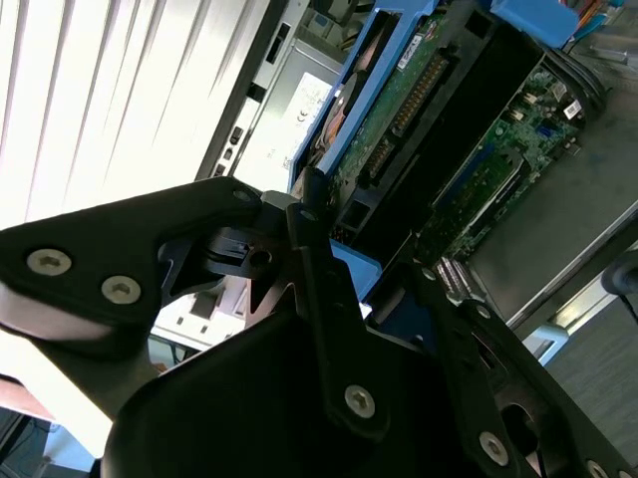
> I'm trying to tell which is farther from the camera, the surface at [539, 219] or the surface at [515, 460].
The surface at [539, 219].
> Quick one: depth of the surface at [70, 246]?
~7.1cm.
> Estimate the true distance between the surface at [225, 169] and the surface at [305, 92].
~8.6cm.
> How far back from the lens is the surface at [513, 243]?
~46.4cm.
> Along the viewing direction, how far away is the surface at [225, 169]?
~31.0cm.
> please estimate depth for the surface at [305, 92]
~28.8cm.
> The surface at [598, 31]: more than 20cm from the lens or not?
Yes.
